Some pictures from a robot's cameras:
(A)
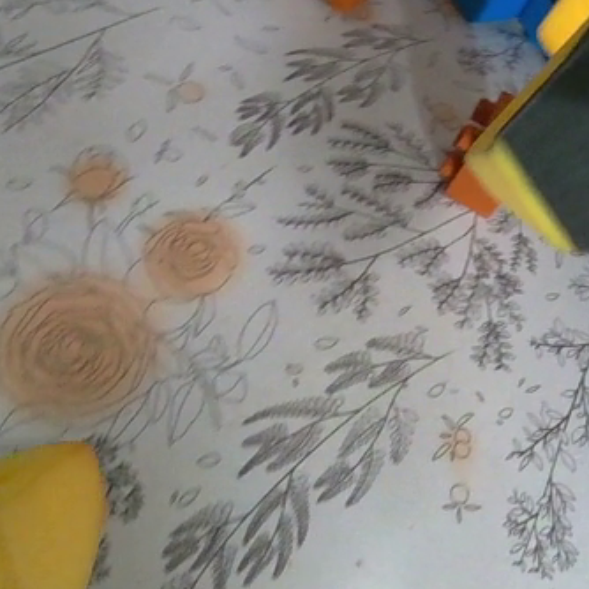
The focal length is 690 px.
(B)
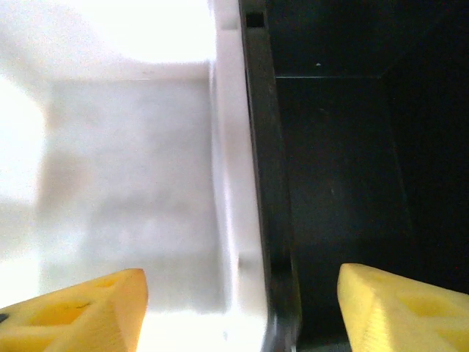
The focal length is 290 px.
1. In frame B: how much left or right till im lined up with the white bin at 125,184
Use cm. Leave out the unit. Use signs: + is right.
-6.6
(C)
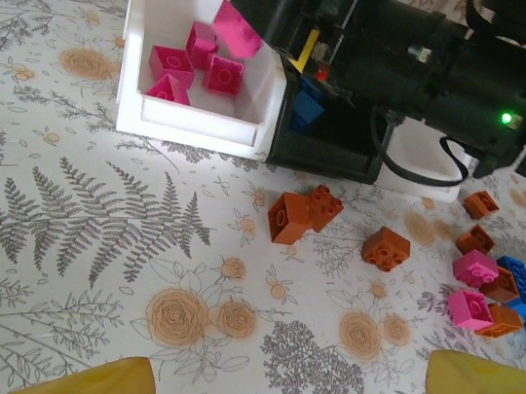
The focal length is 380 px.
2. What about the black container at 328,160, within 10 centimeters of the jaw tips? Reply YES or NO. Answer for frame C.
NO
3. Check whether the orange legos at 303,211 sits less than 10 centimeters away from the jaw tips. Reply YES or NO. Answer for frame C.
NO
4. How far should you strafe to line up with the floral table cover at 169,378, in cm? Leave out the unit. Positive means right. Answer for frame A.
-6.1
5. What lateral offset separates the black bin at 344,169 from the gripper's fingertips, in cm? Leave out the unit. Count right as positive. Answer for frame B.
6.5
